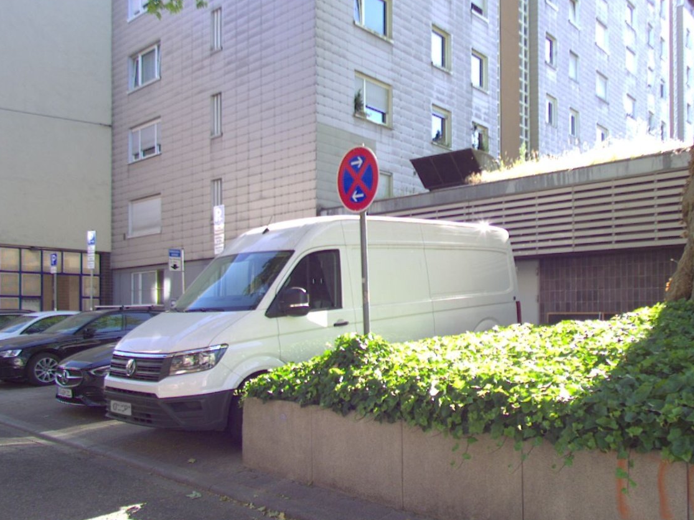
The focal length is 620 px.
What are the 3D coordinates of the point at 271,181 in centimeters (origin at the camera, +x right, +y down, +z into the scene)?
(-220, -223, 1885)

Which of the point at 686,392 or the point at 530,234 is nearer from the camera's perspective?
the point at 686,392

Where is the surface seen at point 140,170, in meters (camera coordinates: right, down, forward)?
(-7.80, -3.28, 24.42)

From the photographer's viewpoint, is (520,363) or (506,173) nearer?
(520,363)

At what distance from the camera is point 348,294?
7527 mm

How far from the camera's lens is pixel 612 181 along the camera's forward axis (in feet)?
38.9

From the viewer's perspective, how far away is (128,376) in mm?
6610

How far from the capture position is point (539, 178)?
42.1 ft

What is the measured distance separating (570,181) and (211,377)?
896 centimetres

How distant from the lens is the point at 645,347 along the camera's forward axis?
186 inches

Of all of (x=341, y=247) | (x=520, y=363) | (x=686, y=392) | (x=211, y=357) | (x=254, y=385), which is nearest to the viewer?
(x=686, y=392)

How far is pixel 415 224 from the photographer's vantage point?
8752mm

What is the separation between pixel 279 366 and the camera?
6.67 m

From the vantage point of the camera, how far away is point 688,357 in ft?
14.0

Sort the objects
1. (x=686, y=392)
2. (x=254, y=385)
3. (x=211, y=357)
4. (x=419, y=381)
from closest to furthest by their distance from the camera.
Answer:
(x=686, y=392)
(x=419, y=381)
(x=254, y=385)
(x=211, y=357)

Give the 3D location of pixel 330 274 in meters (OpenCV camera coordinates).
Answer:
(-0.18, 0.17, 7.17)

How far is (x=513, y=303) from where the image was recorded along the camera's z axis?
10.3 meters

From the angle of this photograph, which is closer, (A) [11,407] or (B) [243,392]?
(B) [243,392]

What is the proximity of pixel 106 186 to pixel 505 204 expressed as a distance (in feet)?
59.3

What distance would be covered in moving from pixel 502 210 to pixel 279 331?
28.9 feet

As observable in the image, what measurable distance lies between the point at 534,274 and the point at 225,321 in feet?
30.3

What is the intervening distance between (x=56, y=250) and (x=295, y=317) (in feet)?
67.0

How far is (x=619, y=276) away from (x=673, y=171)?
7.80 feet
